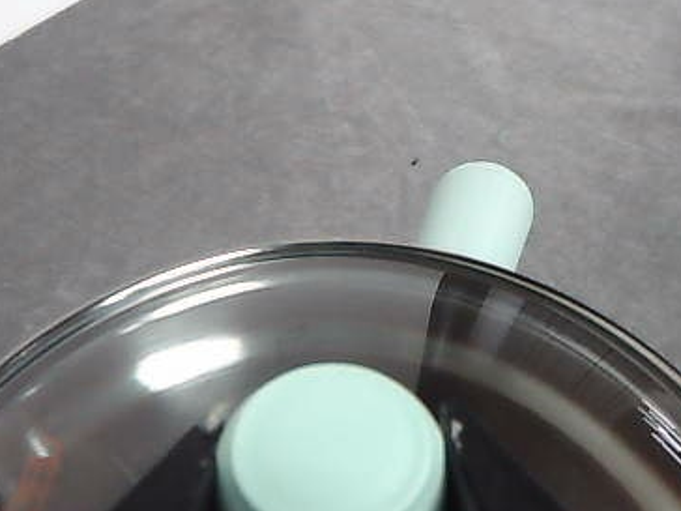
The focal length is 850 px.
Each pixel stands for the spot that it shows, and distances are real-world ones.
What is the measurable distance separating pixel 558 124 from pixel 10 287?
0.303 metres

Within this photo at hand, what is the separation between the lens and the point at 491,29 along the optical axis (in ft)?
1.831

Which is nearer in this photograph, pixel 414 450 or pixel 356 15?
pixel 414 450

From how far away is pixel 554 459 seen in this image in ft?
0.496

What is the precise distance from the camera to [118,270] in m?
0.398

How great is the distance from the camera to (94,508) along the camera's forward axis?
0.152 m

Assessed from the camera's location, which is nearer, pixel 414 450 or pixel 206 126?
pixel 414 450

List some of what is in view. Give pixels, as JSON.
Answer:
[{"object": "glass lid", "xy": [92, 438]}]

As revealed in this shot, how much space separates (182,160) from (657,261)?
0.248 m

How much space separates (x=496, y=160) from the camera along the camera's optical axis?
458 millimetres

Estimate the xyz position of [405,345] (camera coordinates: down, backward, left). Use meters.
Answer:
(0.018, -0.169, -0.013)

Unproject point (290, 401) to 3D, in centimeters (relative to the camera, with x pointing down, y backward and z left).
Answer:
(1.8, -10.3, 0.6)

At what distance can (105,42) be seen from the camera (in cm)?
55.1

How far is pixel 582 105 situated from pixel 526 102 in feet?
0.105

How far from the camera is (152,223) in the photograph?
42.2cm

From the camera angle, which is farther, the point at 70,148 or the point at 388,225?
the point at 70,148

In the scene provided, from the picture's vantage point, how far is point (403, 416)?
101 millimetres

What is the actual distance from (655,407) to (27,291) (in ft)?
1.018
